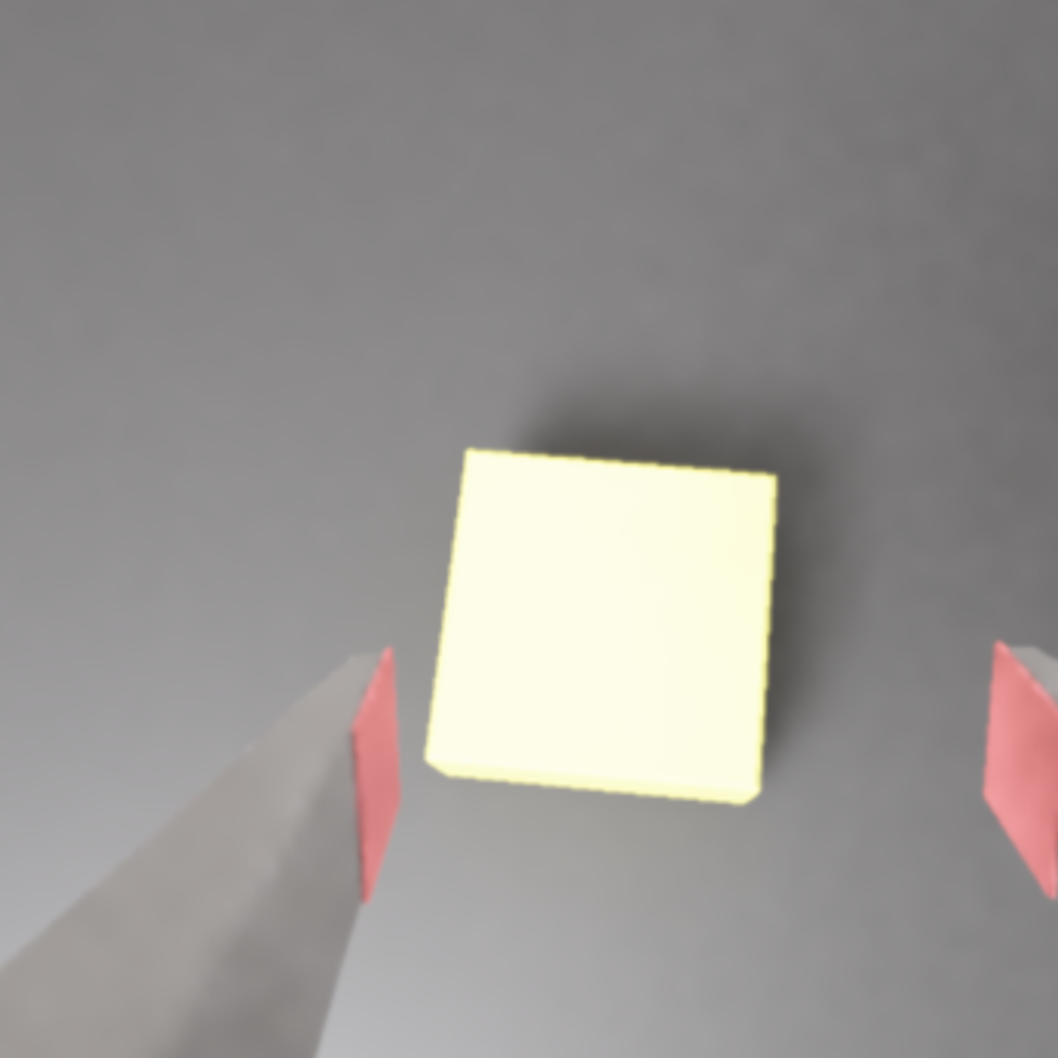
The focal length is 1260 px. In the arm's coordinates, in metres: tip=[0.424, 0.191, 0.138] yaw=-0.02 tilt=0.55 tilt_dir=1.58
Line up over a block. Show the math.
Block: at (608, 627)
Spot straight below the gripper: (661, 800)
Gap right in the image ≈ -0.010 m
Gap up in the image ≈ 0.028 m
Image right, in the arm's axes = (cos(yaw), sin(yaw)) = (cos(-0.02), sin(-0.02)) = (1.000, -0.020)
Image up, in the arm's axes = (-sin(yaw), cos(yaw)) = (0.020, 1.000)
Move = gap right × image right + gap up × image up = -0.010 × (1.000, -0.020) + 0.028 × (0.020, 1.000) = (-0.009, 0.028) m
Target = tip + move = (0.424, 0.191) + (-0.009, 0.028) = (0.415, 0.219) m
Length of the move = √((-0.009)² + 0.028²) = 0.029 m
Lined up before the move (within 0.02 m)? 0.029 ≥ 0.02, so no
